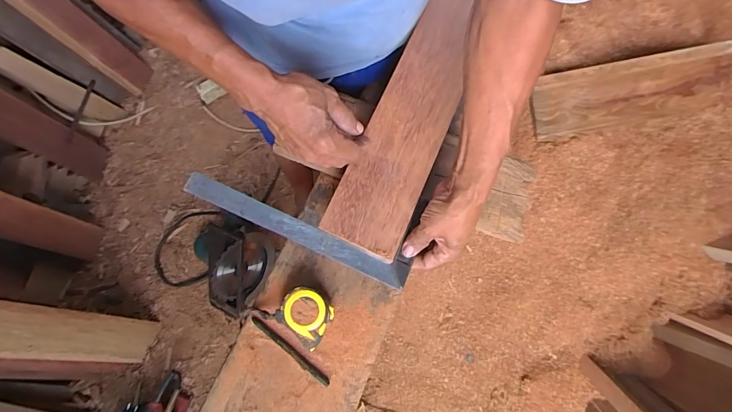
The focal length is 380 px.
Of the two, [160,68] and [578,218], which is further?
[160,68]

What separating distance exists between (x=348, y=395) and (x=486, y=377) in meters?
0.406

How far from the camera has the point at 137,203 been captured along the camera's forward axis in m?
1.179

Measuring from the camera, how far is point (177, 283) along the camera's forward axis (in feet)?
3.594

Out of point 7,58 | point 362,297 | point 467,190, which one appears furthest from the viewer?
point 7,58

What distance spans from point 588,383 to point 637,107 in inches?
21.13

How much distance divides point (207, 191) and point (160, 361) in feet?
2.456

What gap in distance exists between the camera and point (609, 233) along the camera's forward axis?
2.418 feet

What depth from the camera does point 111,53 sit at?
118.1 cm

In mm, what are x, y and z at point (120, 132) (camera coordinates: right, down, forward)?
(-801, -241, 1243)

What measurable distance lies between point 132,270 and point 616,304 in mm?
1235

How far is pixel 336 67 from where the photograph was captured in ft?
1.823

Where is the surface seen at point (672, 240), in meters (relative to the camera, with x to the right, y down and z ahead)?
(0.555, 0.063, 0.686)

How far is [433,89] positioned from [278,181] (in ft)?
2.550

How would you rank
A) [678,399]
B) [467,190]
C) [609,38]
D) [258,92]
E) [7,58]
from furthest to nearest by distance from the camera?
1. [7,58]
2. [609,38]
3. [678,399]
4. [467,190]
5. [258,92]

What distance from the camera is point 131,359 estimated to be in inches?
38.47

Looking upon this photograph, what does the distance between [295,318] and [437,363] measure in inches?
17.07

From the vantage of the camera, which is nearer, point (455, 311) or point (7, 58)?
point (455, 311)

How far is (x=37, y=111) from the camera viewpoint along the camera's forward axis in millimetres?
1089

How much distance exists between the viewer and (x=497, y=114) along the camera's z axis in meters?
0.407

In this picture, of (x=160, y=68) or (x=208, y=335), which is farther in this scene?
(x=160, y=68)

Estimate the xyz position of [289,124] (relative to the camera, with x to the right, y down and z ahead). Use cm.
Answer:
(-8.4, -9.0, 41.8)

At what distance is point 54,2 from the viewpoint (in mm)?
1034
